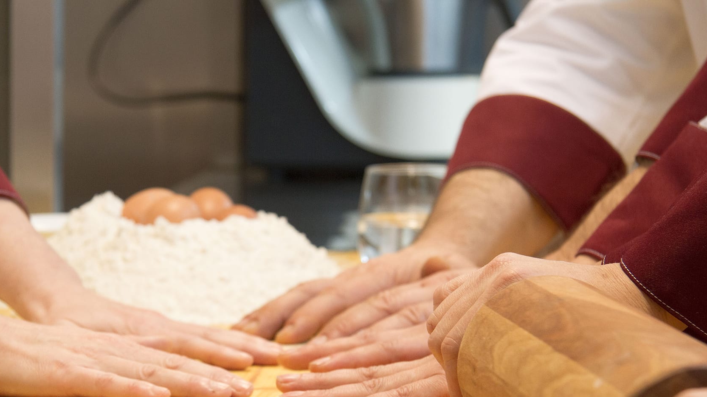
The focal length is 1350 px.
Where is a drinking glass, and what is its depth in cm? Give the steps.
Location: (396, 205)
Edges: (361, 260), (426, 163)
Apparent span = sqrt((426 - 361)**2 + (260 - 163)**2) = 117 px
Actual span ~ 11.1 cm
Distance from the camera = focal length * actual span / apparent span = 1350 * 11.1 / 117 = 128.1 cm
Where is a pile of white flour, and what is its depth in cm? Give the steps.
Location: (188, 260)
Edges: (53, 247), (334, 274)
Apparent span = sqrt((334 - 53)**2 + (274 - 247)**2) = 282 px
Actual span ~ 26.1 cm
Distance from the camera = focal length * actual span / apparent span = 1350 * 26.1 / 282 = 124.9 cm
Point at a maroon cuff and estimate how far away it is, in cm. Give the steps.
Location: (538, 153)
Edges: (466, 120), (611, 182)
Apparent span = sqrt((611 - 466)**2 + (182 - 120)**2) = 158 px
Actual span ~ 13.9 cm
Distance from the camera = focal length * actual span / apparent span = 1350 * 13.9 / 158 = 118.8 cm
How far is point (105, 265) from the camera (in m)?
1.25
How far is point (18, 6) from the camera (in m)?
1.68
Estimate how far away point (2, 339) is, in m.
0.98
